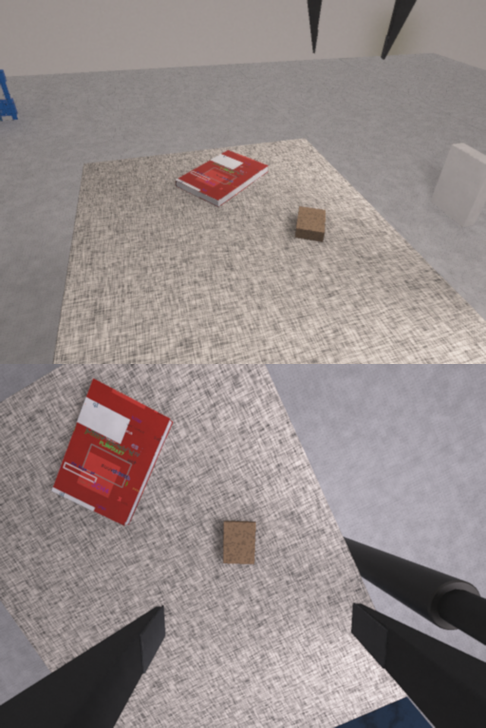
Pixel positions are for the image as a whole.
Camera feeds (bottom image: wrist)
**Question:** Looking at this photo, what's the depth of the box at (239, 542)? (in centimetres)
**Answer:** 42 cm

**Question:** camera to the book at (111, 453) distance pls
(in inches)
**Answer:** 16 in

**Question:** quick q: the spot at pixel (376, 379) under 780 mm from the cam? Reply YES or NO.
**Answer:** NO

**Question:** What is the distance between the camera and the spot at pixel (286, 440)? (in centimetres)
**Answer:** 42 cm

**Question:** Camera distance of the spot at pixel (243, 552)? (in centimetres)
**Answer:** 42 cm

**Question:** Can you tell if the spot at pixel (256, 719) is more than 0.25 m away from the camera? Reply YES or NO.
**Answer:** YES

